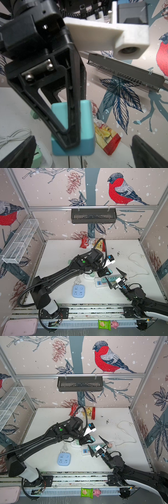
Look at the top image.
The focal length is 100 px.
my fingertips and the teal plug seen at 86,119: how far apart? 0.020 m in a straight line.
